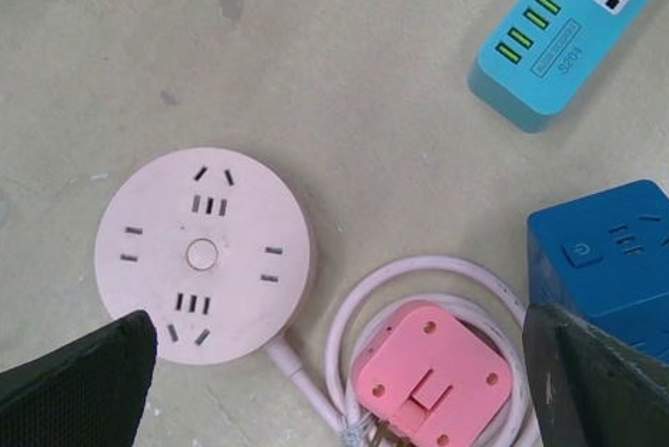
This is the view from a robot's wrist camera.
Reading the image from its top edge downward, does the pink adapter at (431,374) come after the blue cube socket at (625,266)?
yes
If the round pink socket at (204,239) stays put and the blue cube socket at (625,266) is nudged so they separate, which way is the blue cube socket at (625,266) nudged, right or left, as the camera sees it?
right
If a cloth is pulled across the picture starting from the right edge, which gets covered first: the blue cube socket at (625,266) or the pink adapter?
the blue cube socket
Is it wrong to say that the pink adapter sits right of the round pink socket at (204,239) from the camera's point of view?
no
